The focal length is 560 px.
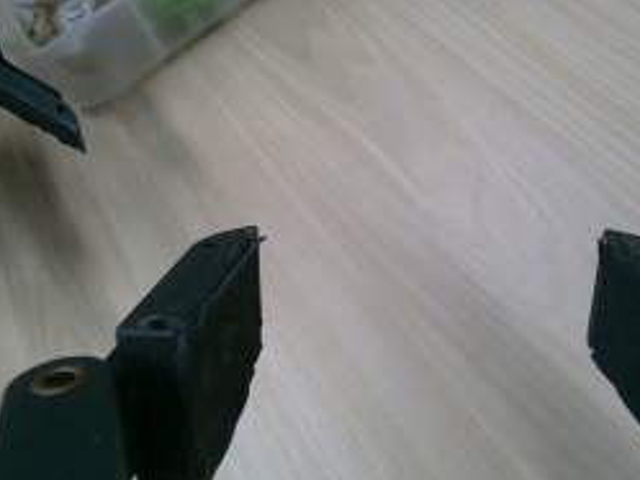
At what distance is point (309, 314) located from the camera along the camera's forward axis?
22.5 centimetres

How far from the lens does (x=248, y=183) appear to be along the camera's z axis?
267 millimetres

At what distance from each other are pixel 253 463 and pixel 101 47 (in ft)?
0.714

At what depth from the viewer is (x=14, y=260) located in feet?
0.951

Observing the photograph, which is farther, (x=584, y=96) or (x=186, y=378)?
(x=584, y=96)

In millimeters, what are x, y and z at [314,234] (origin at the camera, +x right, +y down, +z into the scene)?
(-2, -2, 242)

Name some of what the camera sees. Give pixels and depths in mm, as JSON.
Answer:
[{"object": "bin", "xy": [147, 14], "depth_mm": 294}]

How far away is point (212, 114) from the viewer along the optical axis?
297mm

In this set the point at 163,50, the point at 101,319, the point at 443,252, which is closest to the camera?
the point at 443,252

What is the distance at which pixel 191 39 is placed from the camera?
1.061 feet

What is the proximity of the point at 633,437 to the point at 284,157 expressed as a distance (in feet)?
0.599

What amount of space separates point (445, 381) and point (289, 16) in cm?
22.2

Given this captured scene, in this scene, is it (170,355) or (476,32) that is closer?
(170,355)

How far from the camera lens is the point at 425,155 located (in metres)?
0.243

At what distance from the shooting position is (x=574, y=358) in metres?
0.185

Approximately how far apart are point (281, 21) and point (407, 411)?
0.743 feet

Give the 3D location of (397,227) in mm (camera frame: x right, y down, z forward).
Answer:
(32, -5, 230)

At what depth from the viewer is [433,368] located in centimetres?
19.9
